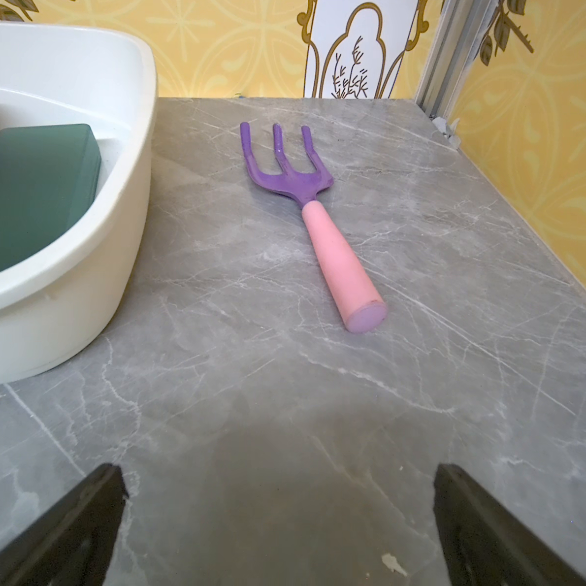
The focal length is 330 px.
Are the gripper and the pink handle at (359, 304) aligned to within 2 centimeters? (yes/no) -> No
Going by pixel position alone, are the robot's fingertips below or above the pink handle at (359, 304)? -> Below
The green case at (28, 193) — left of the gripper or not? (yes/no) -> Yes
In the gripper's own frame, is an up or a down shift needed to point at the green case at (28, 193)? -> Up
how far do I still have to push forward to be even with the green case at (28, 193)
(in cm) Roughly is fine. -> About 16 centimeters
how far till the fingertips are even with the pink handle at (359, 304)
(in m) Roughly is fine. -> About 0.11 meters
